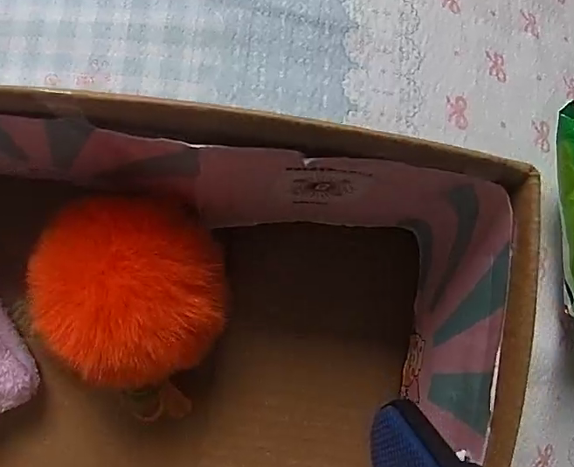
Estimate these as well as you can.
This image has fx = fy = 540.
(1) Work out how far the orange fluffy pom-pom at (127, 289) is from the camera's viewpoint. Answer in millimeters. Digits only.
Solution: 165
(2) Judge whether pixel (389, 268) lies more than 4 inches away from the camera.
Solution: yes
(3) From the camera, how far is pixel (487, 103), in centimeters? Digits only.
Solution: 24.7
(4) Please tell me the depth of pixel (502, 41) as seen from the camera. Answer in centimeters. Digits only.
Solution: 25.1
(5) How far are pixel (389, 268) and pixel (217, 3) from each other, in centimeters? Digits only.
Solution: 14.6
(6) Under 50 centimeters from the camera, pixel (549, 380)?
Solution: yes
